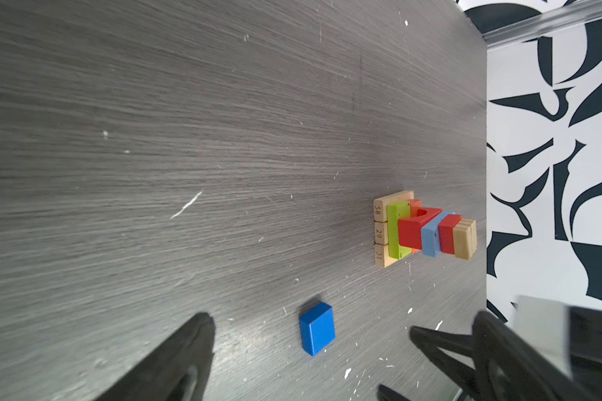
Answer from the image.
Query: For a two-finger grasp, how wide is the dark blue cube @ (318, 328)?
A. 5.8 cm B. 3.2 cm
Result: B.
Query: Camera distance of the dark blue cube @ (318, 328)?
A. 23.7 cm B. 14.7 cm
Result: A.
